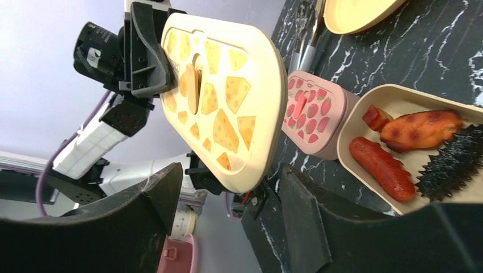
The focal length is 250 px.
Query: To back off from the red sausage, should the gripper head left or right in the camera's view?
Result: left
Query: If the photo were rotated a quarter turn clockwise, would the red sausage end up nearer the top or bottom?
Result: bottom
